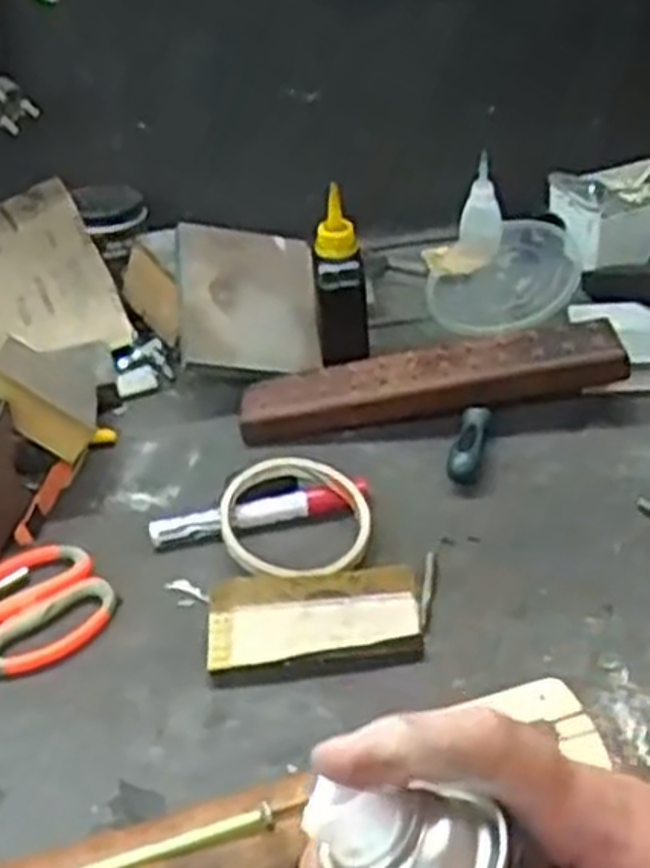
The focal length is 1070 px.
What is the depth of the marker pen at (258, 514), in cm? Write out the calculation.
Edge pixels: (149, 538), (369, 490)
True size across the line of sight ≈ 13.4 cm
Size in pixels = √((369 - 149)² + (538 - 490)²) = 225 px
Depth = focal length × true size / size in pixels = 1070 × 13.4 / 225 = 63.7 cm
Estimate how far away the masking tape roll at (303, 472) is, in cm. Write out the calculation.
Edge pixels: (219, 517), (373, 517)
True size across the line of sight ≈ 8.8 cm
Size in pixels = 373 - 219 = 154 px
Depth = focal length × true size / size in pixels = 1070 × 8.8 / 154 = 61.1 cm
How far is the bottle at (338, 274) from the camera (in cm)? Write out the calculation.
Edge pixels: (332, 181), (346, 363)
True size across the line of sight ≈ 12.1 cm
Size in pixels = √((346 - 332)² + (363 - 181)²) = 183 px
Depth = focal length × true size / size in pixels = 1070 × 12.1 / 183 = 70.7 cm
